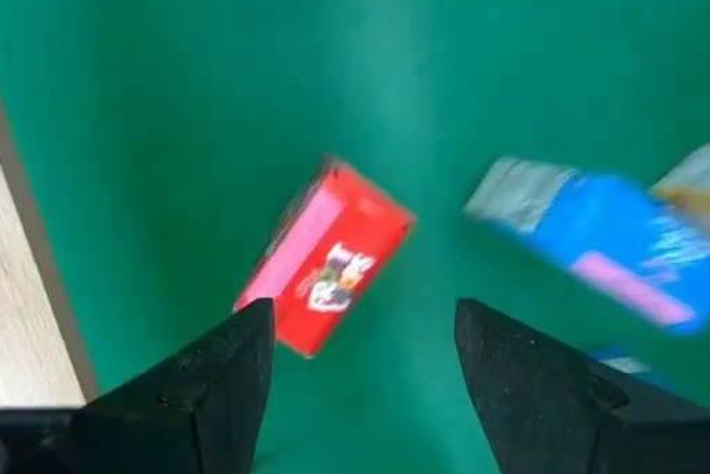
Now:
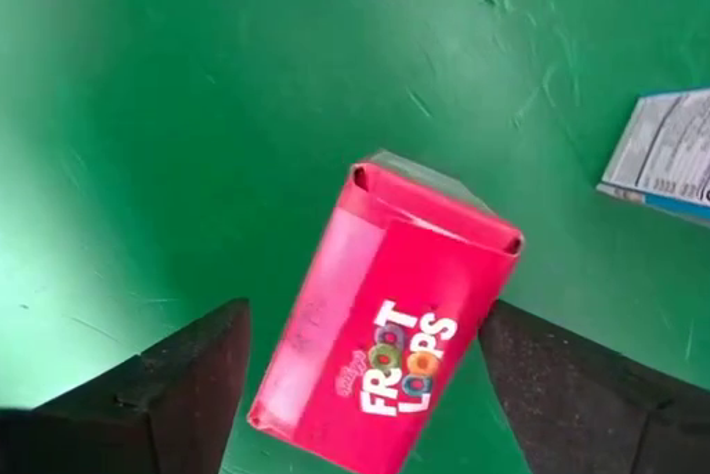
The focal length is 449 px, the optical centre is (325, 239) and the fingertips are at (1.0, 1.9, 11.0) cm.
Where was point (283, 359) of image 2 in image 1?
[268, 268]
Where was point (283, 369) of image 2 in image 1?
[266, 276]
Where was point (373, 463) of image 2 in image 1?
[306, 341]
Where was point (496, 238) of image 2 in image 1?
[400, 219]
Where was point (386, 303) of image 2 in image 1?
[336, 245]
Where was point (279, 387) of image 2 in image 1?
[261, 285]
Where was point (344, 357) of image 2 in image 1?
[306, 272]
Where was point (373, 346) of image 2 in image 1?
[324, 268]
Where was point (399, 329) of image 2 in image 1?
[340, 261]
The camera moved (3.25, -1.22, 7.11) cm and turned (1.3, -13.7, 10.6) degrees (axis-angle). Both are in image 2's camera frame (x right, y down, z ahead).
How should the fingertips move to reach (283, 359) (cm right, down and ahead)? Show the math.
Match in image 1: (268, 268)
Lens distortion: small
Corrected for the turn = (268, 268) rotated by (-1.3, 13.7, -10.6) degrees = (383, 278)
Shift in x = 383 - 283 = 100 px
Pixels from centre = 383 - 325 = 58 px
Depth = (focal length × move right - pixels from centre × move ahead) / shift = (449 × 3.25 - 58 × 7.11) / 100 = (1459.25 - 412.38) / 100 = 1046.87 / 100 = 10.5 cm
Right of the camera = (x - centre x) × depth / focal length = (283 - 325) × 10.5 / 449 = -1.0 cm
Down from the camera = (y - centre y) × depth / focal length = (359 - 239) × 10.5 / 449 = 2.8 cm
Offset = (right, down, depth) - fingertips = (-1.0, 2.8, 10.5) - (1.0, 1.9, 11.0) = (-2.0, 0.9, -0.5) cm
Between the fingers? yes
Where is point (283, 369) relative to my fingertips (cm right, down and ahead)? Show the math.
Match in image 1: (266, 276)
Lens distortion: small
Corrected for the turn = (266, 276) rotated by (-1.3, 13.7, -10.6) degrees = (382, 287)
Shift in x = 382 - 283 = 99 px
Pixels from centre = 382 - 325 = 57 px
Depth = (focal length × move right - pixels from centre × move ahead) / shift = (449 × 3.25 - 57 × 7.11) / 99 = (1459.25 - 405.27) / 99 = 1053.98 / 99 = 10.6 cm
Right of the camera = (x - centre x) × depth / focal length = (283 - 325) × 10.6 / 449 = -1.0 cm
Down from the camera = (y - centre y) × depth / focal length = (369 - 239) × 10.6 / 449 = 3.1 cm
Offset = (right, down, depth) - fingertips = (-1.0, 3.1, 10.6) - (1.0, 1.9, 11.0) = (-2.0, 1.2, -0.4) cm
Between the fingers? maybe
